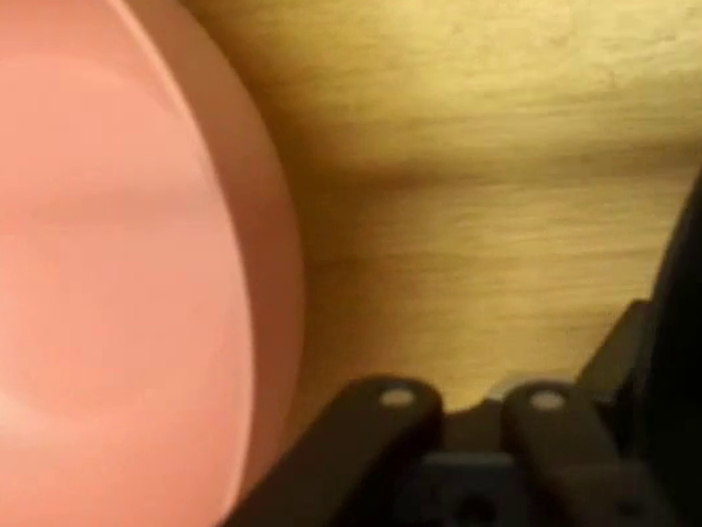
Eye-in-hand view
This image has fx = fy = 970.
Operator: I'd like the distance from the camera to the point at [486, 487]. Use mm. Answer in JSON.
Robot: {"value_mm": 112}
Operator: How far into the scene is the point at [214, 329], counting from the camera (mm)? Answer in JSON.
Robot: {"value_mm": 243}
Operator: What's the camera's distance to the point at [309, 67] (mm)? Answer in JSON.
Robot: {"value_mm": 222}
